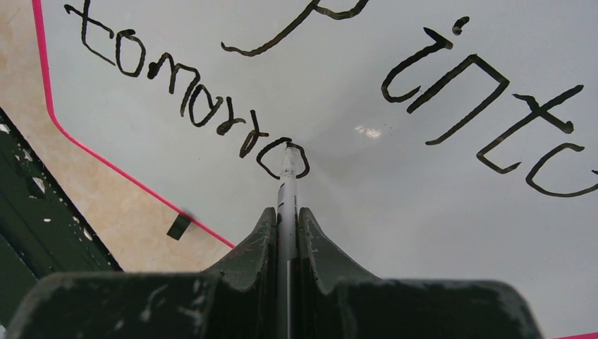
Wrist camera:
Can you tell how far the spot at [190, 210] is from the camera?
A: 66mm B: 277mm C: 135mm
B
Give me the depth of the spot at [56, 179].
A: 102mm B: 174mm C: 297mm D: 60mm
C
What's the camera's distance to the spot at [370, 109]?
A: 74mm B: 337mm C: 158mm D: 35mm
C
Which has the larger distance to the camera, the spot at [293, 118] or the spot at [22, 204]?
A: the spot at [22, 204] B: the spot at [293, 118]
A
Range to the spot at [418, 102]?
A: 147mm B: 274mm
A
